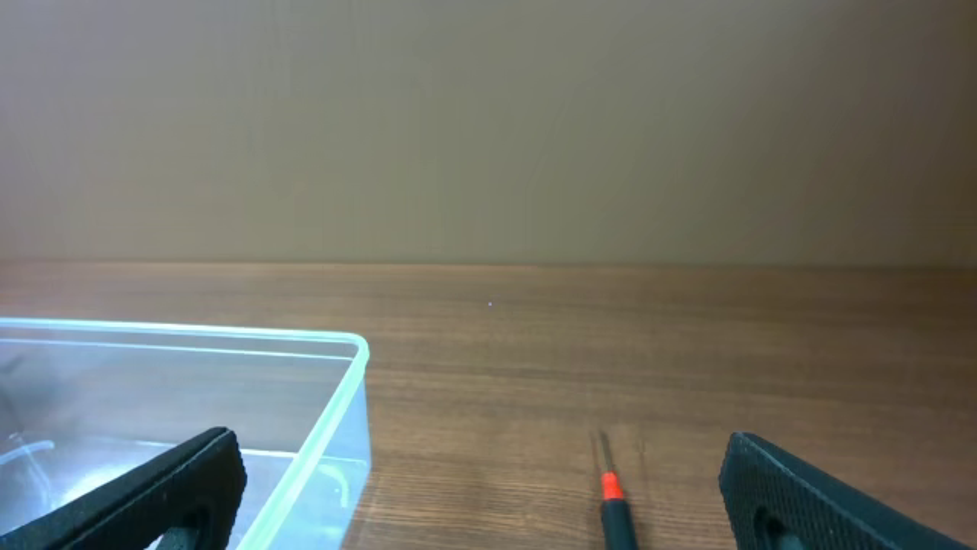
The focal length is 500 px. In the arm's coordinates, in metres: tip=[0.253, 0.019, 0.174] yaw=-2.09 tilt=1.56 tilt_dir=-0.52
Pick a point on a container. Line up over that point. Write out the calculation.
Container: pixel (116, 388)
Spot straight below the gripper: below the image
Gap right in the image ~ -0.278 m
Gap up in the image ~ 0.221 m
Image right, in the arm's axes = (cos(yaw), sin(yaw)) = (cos(-2.09), sin(-2.09)) = (-0.496, -0.868)
Image up, in the arm's axes = (-sin(yaw), cos(yaw)) = (0.868, -0.496)
Move = gap right * image right + gap up * image up = -0.278 * (-0.496, -0.868) + 0.221 * (0.868, -0.496) = (0.330, 0.132) m
Target = tip + move = (0.253, 0.019) + (0.330, 0.132) = (0.583, 0.151) m
Distance to move = sqrt(0.330**2 + 0.132**2) = 0.355 m
Lined up before moving (within 0.02 m)? 0.355 >= 0.02, so no
